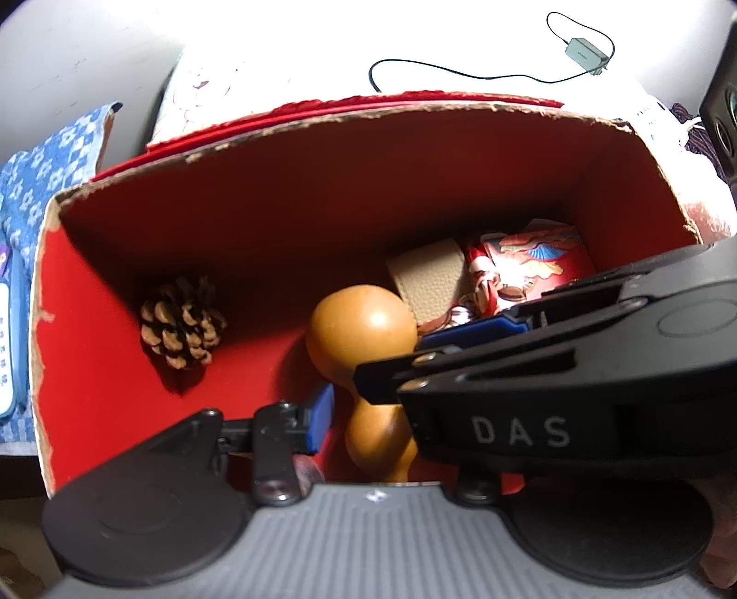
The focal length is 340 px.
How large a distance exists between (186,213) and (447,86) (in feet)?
1.036

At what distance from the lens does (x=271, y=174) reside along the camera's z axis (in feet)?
0.419

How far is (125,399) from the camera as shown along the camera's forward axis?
0.412 ft

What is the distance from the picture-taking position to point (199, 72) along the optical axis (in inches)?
11.64

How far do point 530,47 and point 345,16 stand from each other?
28.6 centimetres

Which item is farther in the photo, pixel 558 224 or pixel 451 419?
pixel 558 224

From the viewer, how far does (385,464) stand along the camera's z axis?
0.512 feet

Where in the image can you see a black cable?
(461,73)

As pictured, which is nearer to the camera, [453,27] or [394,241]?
[394,241]

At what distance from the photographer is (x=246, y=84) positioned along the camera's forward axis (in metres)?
0.289

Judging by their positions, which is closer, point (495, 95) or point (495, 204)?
point (495, 95)

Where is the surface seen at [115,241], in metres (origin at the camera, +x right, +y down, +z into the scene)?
(-0.123, -0.030, 0.123)

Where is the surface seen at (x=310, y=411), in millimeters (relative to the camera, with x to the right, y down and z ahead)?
(-23, 35, 110)

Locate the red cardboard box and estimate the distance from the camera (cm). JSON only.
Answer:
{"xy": [92, 346], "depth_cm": 10.8}

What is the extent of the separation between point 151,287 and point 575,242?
0.885ft

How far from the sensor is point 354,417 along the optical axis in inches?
6.65

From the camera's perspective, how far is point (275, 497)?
0.054 metres

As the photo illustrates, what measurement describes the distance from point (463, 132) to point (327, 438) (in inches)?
7.08

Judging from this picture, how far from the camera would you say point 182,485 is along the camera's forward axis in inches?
2.07

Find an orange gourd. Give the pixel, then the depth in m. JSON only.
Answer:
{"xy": [359, 327], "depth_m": 0.159}
